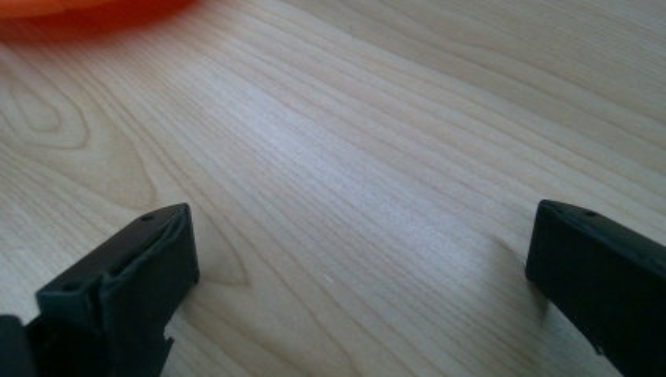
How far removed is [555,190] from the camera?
10.9 cm

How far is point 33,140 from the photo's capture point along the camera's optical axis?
119 mm

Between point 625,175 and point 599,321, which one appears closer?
point 599,321

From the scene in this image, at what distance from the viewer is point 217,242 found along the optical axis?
0.336ft

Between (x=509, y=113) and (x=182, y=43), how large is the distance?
13.1 centimetres

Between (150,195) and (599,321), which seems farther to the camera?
(150,195)

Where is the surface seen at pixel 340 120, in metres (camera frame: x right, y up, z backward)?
(0.003, 0.024, -0.122)

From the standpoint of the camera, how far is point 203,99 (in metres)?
0.126

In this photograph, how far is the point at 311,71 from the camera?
0.132 meters

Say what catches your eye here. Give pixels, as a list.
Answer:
- dish [69, 3]

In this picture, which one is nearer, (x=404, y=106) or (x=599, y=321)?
(x=599, y=321)

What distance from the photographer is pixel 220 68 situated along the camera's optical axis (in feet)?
0.436

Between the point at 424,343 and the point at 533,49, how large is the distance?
0.122 metres

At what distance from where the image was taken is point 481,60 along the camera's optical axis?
5.29 inches

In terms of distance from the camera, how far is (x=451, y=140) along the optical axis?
0.118 meters

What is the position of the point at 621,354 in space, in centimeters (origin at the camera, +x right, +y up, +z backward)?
(5.3, -3.0, -6.2)

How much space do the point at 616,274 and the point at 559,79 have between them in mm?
96

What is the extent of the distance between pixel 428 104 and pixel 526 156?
3.8 centimetres
